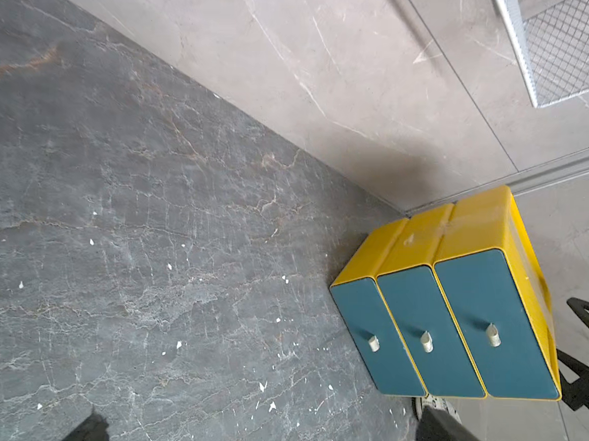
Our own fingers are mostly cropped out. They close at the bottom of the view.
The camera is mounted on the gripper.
the drawer located at (x=411, y=291) sideways correction (cm; use signs: + is right): 18
